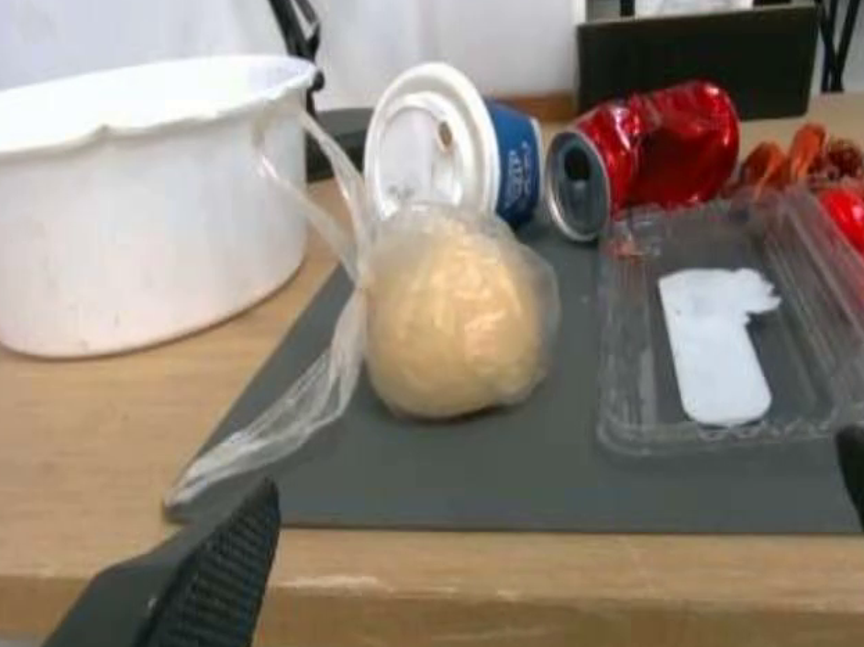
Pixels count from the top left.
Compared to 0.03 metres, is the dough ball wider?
Yep
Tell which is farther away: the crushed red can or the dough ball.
The crushed red can, it's more distant.
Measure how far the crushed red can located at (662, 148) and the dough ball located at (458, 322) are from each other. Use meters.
Around 0.23 metres.
